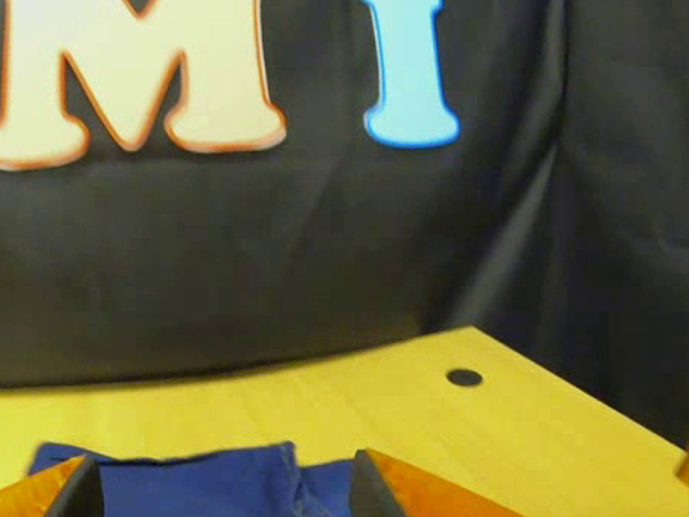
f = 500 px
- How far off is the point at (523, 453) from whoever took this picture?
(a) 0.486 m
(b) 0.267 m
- a
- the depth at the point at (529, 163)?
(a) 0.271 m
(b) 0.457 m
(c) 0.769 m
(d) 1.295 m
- c
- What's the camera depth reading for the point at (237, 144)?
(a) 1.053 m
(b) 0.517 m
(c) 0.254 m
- b
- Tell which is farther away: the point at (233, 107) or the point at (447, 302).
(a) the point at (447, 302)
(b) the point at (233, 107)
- a
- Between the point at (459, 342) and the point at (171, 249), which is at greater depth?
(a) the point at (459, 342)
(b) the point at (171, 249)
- a
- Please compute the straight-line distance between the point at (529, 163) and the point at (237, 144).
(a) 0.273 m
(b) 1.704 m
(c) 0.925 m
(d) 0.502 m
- d
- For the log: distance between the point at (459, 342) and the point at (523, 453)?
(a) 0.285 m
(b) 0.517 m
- a
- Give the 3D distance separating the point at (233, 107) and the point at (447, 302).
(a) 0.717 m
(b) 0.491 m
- b
